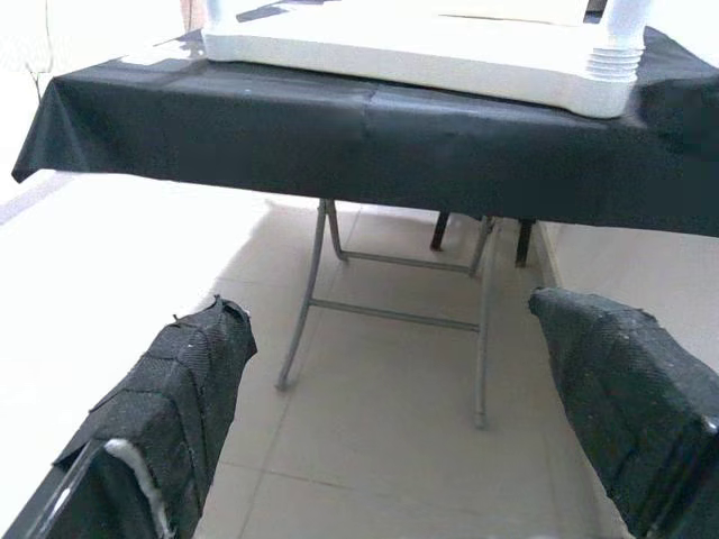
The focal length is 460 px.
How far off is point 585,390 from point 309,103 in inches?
15.93

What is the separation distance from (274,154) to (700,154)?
15.28 inches

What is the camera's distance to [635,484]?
0.233 feet

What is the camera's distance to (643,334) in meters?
0.077

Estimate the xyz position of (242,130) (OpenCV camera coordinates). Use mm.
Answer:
(-120, -137, 443)

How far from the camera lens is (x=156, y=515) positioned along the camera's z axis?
0.217 ft

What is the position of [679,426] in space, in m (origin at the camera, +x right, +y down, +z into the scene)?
(0.043, 0.021, 0.063)

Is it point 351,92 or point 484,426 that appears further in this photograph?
point 484,426

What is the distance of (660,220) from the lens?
43.3 centimetres

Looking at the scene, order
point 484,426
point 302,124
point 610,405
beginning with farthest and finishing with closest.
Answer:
point 484,426 → point 302,124 → point 610,405

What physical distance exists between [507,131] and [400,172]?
0.338 ft

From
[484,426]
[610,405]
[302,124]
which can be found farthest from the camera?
[484,426]

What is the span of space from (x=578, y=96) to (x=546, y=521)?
0.729 metres

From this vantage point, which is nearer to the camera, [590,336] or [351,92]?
[590,336]

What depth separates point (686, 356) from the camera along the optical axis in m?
0.072

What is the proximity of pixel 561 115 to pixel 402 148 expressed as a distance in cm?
15.0

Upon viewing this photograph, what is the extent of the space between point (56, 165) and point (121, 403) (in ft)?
1.705

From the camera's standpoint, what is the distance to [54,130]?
0.466 m

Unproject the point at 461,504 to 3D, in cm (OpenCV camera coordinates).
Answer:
(17.2, 42.1, 82.6)

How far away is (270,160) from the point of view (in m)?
0.450

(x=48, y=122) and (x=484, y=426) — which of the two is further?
(x=484, y=426)

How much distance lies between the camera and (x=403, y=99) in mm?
446

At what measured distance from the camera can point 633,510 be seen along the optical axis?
72mm
